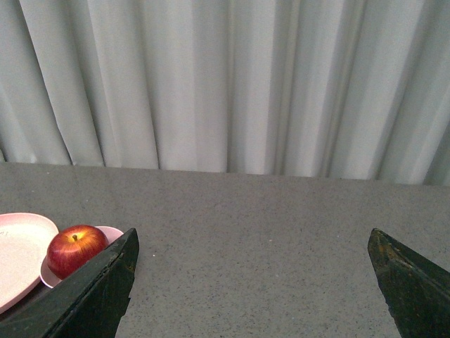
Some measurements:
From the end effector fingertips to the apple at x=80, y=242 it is 362 millimeters.
